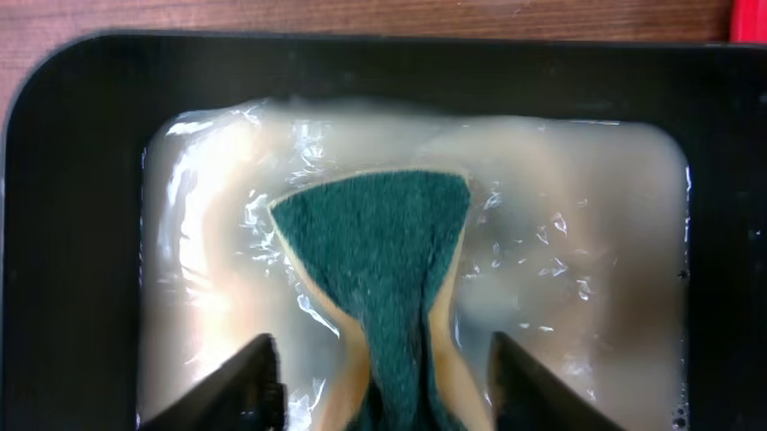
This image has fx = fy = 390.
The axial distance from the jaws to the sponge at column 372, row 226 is 0.9cm.
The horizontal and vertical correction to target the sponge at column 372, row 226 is 0.2cm left and 3.1cm up.
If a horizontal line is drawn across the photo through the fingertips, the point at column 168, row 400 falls below it.
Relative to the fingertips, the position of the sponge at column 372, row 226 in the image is higher.
